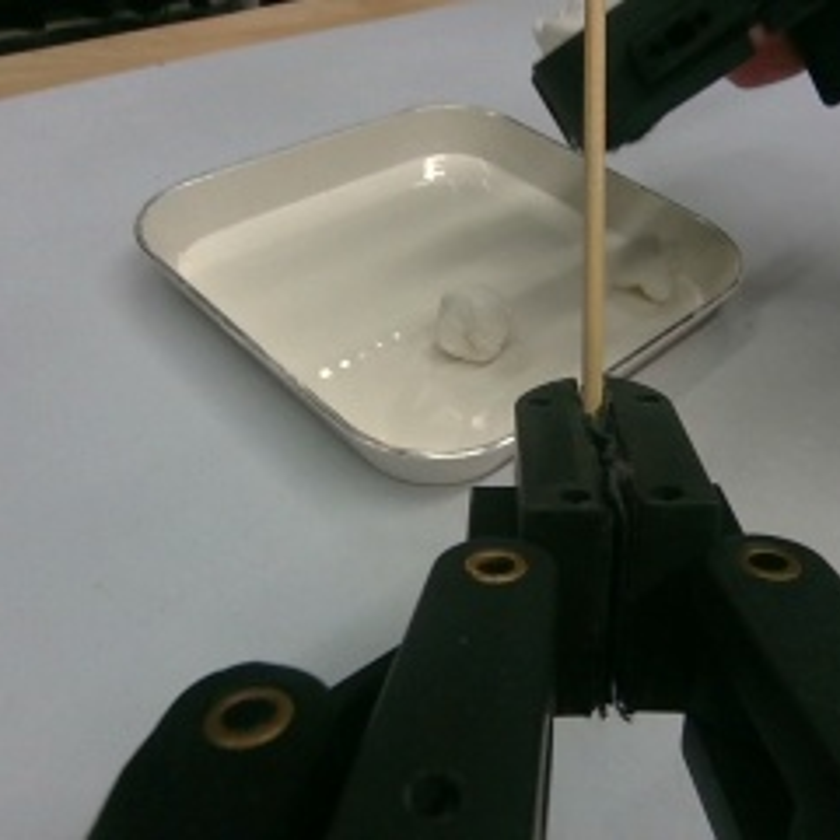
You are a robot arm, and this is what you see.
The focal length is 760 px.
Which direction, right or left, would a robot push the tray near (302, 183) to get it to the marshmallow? Right
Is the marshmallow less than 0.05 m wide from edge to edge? Yes
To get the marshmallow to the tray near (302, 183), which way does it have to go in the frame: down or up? Up
